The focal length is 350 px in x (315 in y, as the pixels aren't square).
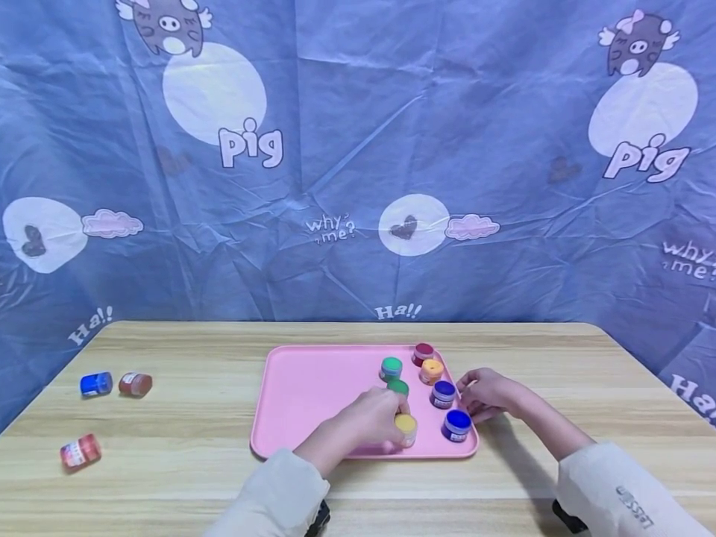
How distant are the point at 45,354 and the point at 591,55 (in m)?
0.933

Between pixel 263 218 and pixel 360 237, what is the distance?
0.577ft

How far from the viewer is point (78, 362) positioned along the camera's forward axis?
0.556 m

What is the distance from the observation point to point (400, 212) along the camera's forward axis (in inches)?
24.16

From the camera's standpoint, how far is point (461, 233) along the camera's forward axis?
63.8cm

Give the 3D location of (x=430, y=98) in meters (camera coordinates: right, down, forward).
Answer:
(0.105, -0.276, 0.513)

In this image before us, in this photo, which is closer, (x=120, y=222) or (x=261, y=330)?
(x=120, y=222)

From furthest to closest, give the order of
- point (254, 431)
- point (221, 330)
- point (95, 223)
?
point (221, 330), point (95, 223), point (254, 431)

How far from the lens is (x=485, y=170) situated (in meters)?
0.580

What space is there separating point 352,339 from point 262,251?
250 mm

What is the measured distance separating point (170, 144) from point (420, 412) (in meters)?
0.573

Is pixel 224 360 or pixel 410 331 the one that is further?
pixel 410 331

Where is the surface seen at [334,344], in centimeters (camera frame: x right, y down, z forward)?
(-4.3, 15.5, 63.3)

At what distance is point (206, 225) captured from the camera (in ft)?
1.873

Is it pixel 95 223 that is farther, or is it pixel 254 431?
pixel 95 223

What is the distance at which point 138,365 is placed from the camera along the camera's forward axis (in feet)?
1.813

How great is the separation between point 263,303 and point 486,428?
0.446m

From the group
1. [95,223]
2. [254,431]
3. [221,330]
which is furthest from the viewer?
[221,330]

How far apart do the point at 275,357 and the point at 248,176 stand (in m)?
0.339

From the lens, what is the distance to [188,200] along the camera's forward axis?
0.535 meters

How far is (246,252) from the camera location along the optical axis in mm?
611

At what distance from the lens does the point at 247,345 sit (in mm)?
623

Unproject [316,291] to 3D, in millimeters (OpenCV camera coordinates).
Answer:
(-83, 50, 681)
